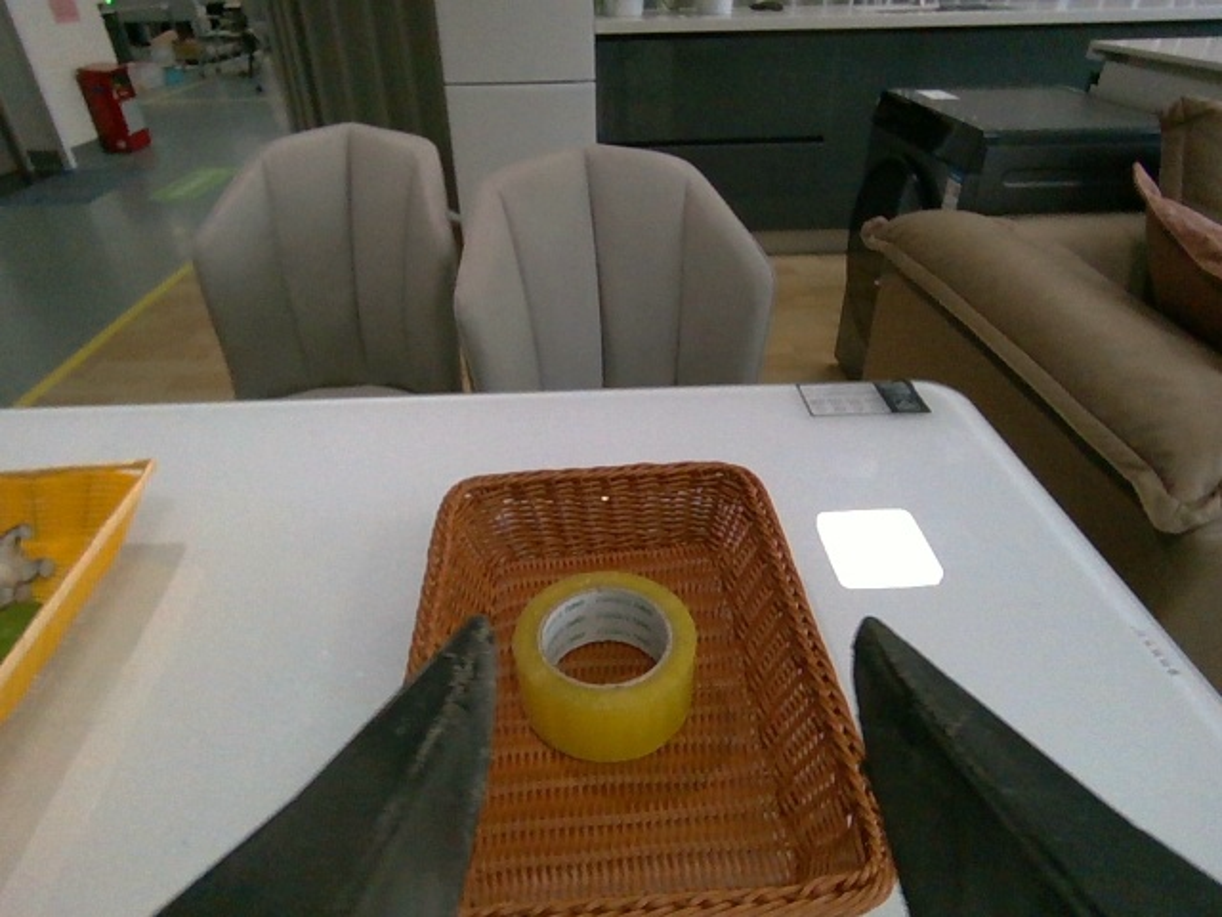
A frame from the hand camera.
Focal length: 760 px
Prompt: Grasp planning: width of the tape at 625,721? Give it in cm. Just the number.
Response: 10.4

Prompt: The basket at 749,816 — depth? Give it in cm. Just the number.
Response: 42.1

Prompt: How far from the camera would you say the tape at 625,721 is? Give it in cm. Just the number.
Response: 42.7

